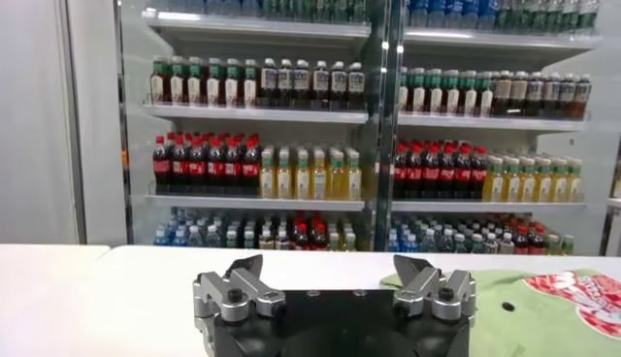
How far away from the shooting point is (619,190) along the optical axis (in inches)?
50.19

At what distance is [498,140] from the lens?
167.9 centimetres

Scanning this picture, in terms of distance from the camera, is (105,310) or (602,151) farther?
(602,151)

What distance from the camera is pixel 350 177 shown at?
133.2 cm

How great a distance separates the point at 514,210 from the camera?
4.458 feet

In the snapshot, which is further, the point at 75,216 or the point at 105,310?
the point at 75,216

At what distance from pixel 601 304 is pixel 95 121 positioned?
2192 mm

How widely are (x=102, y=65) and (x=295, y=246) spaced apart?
1.496m

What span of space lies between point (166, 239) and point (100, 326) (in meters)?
1.013

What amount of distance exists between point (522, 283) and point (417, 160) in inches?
37.33

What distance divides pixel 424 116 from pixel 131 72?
1.160 meters

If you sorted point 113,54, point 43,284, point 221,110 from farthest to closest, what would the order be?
point 113,54, point 221,110, point 43,284

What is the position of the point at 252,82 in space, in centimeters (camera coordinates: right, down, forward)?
(-23.0, -40.0, 127.1)

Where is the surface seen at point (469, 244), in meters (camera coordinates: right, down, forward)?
(0.699, 0.270, 1.406)

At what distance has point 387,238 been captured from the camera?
1.270 meters

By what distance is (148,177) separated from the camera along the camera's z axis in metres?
1.316

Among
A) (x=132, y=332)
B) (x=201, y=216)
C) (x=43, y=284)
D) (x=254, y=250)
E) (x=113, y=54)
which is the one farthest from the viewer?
(x=113, y=54)

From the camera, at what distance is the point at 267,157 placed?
1.303 metres

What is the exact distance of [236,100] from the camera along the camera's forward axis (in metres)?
1.289

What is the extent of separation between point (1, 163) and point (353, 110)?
2.053 m

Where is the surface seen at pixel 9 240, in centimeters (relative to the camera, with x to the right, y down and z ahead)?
(-182.9, 34.2, 192.7)

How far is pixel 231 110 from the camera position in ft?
4.124

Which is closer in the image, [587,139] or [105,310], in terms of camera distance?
[105,310]
